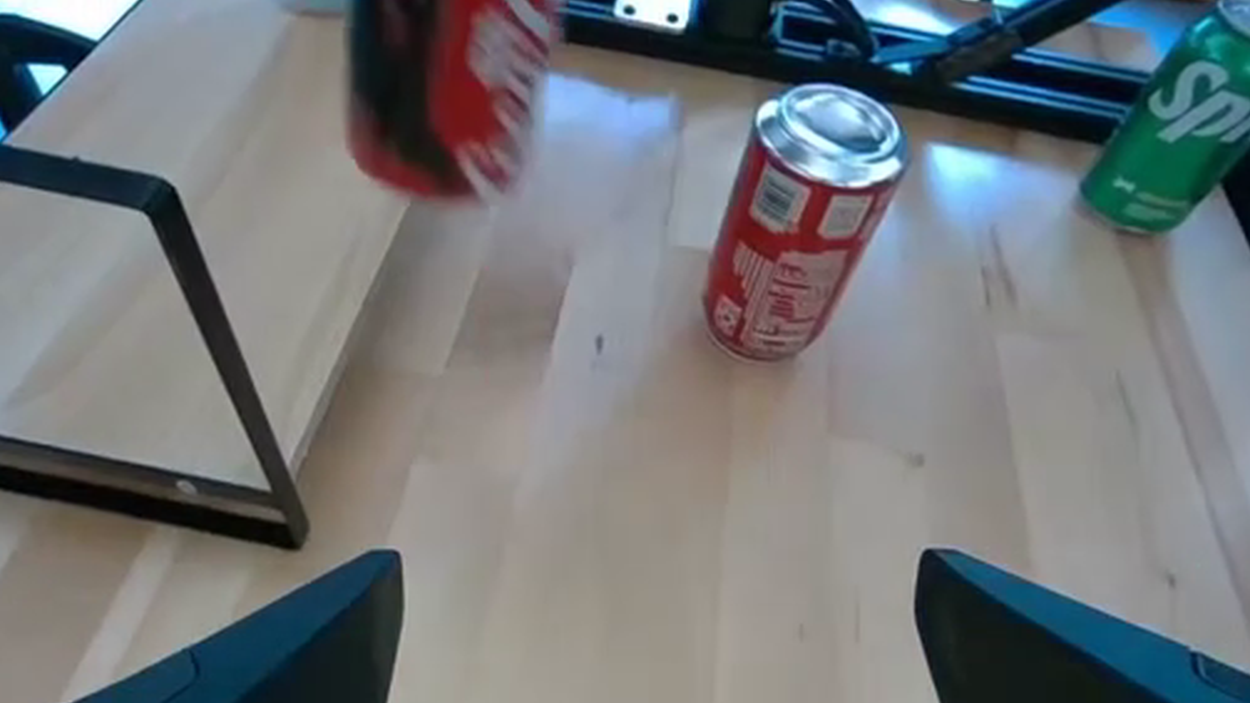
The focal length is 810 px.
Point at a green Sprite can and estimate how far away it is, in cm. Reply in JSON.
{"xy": [1233, 73], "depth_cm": 41.9}
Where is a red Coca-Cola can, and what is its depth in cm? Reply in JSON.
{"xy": [826, 147], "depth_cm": 31.8}
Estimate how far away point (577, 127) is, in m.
0.51
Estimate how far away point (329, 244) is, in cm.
36.6
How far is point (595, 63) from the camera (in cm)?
55.4
